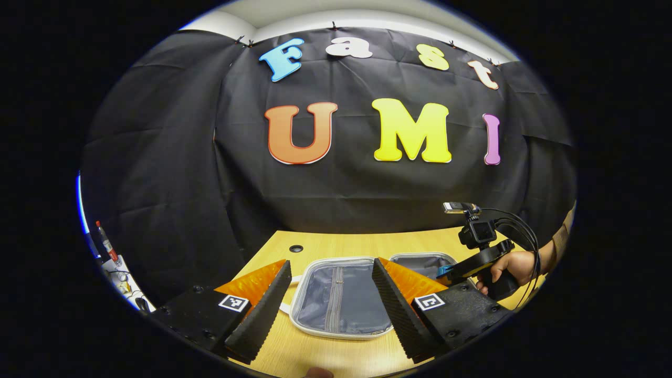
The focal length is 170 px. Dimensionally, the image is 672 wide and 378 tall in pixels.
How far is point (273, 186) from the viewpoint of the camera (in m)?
0.660

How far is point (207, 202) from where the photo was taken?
54.7cm

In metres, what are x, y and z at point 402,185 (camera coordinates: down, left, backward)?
(-0.026, -0.262, -0.607)

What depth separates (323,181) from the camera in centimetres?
64.1

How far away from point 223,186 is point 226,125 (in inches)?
12.25

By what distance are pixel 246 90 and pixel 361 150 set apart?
2.023ft

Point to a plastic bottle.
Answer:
[105, 244]

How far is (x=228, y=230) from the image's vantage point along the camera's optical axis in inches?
24.78

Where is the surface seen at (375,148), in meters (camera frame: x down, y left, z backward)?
(-0.179, -0.149, -0.591)

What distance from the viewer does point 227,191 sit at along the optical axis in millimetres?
637

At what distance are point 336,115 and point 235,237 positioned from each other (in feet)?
2.505

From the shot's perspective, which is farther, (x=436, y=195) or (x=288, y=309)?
(x=436, y=195)

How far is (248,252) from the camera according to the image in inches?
27.92

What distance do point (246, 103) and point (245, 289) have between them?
78.4 centimetres

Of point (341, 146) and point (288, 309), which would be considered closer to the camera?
point (288, 309)

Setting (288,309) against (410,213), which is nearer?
(288,309)

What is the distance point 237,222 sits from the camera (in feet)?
2.242

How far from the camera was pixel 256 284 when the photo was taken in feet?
0.280
